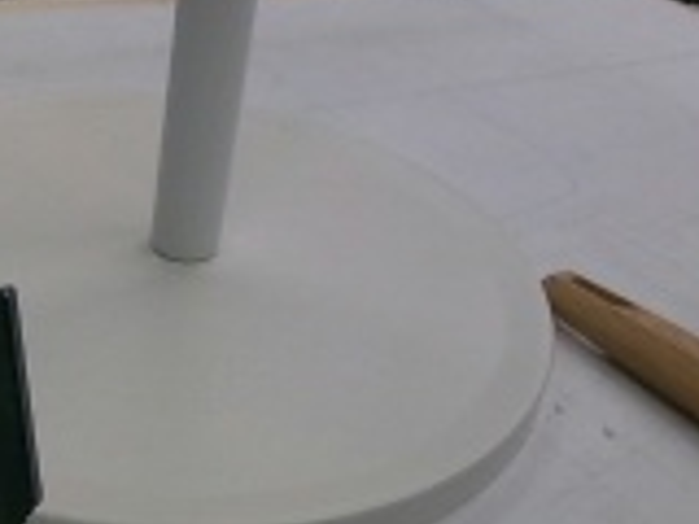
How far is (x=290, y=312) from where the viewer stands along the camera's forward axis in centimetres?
25.4

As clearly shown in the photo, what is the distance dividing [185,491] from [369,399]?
54mm

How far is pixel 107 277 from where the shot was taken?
0.253 m

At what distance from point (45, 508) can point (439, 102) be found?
301 mm

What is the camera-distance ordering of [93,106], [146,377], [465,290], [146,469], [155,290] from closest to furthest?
[146,469] < [146,377] < [155,290] < [465,290] < [93,106]

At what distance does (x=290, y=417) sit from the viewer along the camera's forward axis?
219 mm

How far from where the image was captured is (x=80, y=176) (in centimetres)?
29.6

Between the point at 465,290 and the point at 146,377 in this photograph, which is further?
the point at 465,290

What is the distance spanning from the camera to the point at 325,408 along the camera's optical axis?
8.80 inches

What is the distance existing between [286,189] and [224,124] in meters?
0.067

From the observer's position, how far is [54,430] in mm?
202

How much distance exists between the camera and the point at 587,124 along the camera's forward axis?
455 millimetres

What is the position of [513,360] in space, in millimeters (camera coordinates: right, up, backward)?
(44, -27, -255)

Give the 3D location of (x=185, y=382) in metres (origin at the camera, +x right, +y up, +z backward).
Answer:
(-0.038, -0.028, -0.223)

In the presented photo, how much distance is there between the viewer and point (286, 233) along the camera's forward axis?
0.948 ft

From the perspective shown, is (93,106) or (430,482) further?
(93,106)

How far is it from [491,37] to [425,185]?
24.8 centimetres

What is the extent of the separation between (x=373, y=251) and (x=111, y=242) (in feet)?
0.253

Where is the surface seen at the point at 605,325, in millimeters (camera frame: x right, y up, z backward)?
(76, -19, -281)

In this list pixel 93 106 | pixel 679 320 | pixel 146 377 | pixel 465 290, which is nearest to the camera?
pixel 146 377

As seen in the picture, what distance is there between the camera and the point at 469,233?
0.308m

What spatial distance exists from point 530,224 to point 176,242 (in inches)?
5.66

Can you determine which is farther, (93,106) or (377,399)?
(93,106)
